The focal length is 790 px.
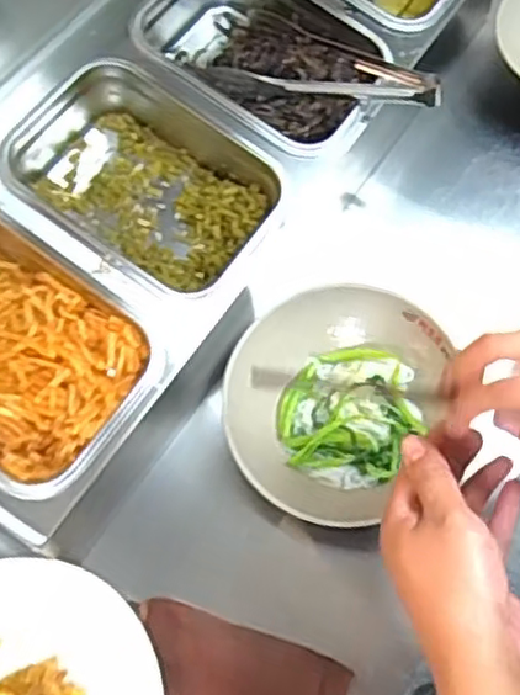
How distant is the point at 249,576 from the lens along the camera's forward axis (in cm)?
75.8

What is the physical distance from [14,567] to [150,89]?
0.431 metres

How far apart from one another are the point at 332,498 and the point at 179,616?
15.6 cm

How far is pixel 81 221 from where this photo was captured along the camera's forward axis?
781 millimetres

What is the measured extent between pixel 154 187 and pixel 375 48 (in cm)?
27.4

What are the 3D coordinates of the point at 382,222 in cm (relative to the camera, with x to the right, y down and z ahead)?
(16.4, -16.7, 104.0)

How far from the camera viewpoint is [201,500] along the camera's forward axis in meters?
0.784

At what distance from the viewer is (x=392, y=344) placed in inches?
28.77

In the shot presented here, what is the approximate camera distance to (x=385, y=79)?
2.476 ft

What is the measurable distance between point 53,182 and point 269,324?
257 mm

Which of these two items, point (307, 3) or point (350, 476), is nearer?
point (350, 476)

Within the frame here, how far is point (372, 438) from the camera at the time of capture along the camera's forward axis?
0.699 metres

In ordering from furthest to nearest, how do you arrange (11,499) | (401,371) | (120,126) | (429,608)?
(120,126) > (401,371) > (11,499) > (429,608)

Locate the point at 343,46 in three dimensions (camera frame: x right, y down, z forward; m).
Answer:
(0.085, -0.311, 0.784)

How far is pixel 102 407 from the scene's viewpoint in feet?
2.175

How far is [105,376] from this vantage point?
0.684 metres

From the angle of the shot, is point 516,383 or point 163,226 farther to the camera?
point 163,226

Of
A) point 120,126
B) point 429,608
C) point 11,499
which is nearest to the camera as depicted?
point 429,608

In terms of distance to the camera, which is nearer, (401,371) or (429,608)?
(429,608)

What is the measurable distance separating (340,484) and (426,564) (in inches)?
9.58

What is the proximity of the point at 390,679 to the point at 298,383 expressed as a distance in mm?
255

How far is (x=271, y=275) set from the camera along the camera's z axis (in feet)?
3.566

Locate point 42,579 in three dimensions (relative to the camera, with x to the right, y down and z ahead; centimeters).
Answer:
(-17.1, 18.1, 67.8)
